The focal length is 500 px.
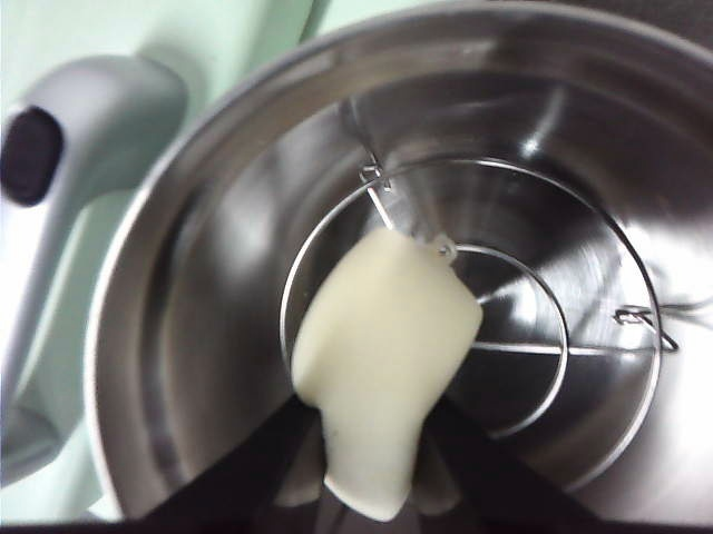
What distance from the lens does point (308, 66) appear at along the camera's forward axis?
9.9cm

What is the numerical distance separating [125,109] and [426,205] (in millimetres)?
85

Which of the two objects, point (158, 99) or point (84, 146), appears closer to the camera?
point (84, 146)

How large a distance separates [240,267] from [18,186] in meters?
0.054

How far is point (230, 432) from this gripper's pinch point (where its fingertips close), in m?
0.044

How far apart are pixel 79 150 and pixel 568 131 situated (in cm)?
11.7

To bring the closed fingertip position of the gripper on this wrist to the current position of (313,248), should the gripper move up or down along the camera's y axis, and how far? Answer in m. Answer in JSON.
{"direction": "up", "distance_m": 0.035}

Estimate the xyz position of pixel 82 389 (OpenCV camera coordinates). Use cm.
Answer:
(-9.4, 4.2, 16.8)

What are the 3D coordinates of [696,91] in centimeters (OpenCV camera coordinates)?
(6.6, -3.5, 10.0)

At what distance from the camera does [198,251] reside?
12.5 centimetres

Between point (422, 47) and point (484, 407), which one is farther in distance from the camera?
point (484, 407)

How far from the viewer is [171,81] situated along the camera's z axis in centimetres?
14.0

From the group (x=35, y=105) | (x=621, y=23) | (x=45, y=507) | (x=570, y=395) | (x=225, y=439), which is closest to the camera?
(x=621, y=23)

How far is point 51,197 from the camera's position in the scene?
0.116m

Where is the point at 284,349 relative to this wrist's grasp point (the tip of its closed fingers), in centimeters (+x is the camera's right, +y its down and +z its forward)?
(-2.7, -0.3, 3.6)

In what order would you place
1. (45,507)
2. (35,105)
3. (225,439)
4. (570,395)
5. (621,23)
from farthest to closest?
(45,507) > (570,395) > (225,439) > (35,105) > (621,23)

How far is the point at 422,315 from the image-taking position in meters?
0.095

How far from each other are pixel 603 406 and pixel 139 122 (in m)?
0.157

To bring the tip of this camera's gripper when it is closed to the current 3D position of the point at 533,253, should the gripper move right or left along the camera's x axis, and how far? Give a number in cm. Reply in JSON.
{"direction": "right", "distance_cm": 4.9}

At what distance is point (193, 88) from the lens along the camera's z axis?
0.144 meters

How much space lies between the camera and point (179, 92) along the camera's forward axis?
5.59 inches

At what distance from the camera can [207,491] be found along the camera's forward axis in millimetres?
73

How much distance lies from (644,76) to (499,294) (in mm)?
71

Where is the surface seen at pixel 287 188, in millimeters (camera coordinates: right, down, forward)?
(-21, -21, 138)

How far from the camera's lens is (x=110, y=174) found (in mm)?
138

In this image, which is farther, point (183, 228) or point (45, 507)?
point (45, 507)

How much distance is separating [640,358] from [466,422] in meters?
0.085
